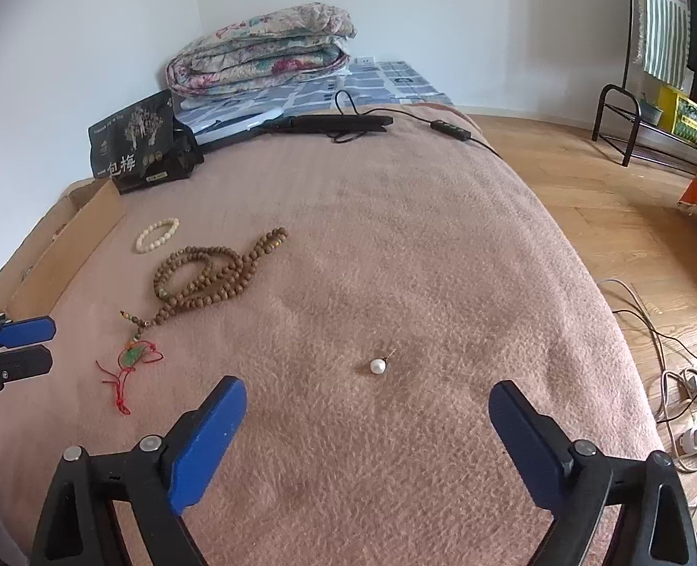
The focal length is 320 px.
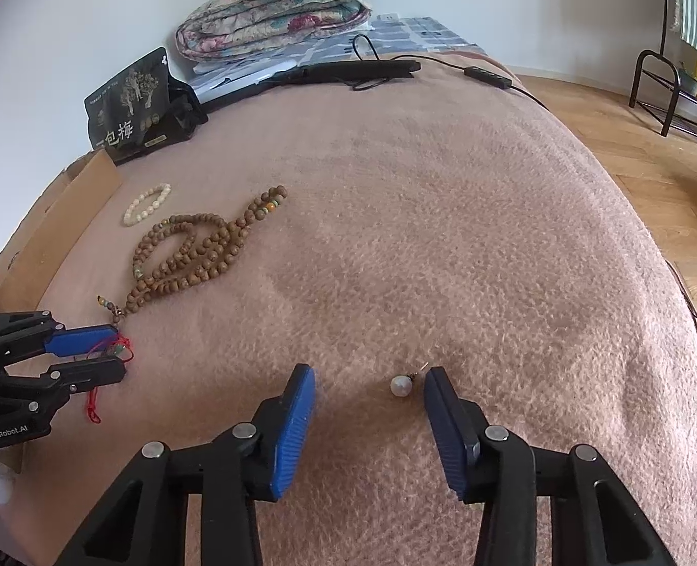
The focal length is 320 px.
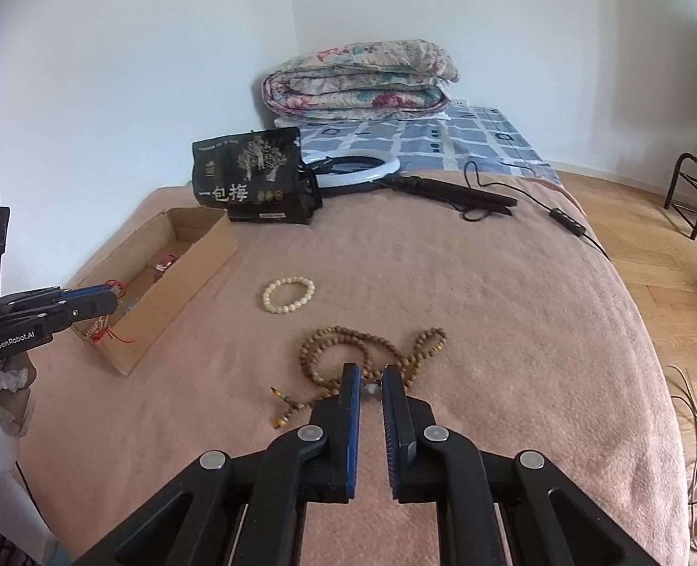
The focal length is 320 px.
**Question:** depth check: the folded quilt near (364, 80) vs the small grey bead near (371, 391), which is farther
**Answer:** the folded quilt

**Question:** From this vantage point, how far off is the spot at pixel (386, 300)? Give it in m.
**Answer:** about 0.330m

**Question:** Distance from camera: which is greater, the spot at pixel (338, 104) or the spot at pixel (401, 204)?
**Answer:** the spot at pixel (338, 104)

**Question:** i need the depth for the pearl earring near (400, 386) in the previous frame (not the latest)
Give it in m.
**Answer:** about 0.121m

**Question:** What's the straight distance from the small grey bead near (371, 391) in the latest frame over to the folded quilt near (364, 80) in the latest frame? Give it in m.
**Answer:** about 1.122m

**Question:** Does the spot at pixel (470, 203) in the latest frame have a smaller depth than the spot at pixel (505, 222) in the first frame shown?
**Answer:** nope

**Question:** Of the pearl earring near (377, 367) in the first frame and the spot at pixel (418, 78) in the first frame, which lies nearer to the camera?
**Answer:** the pearl earring near (377, 367) in the first frame

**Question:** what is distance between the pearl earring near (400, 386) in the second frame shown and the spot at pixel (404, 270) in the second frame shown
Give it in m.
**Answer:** about 0.060m

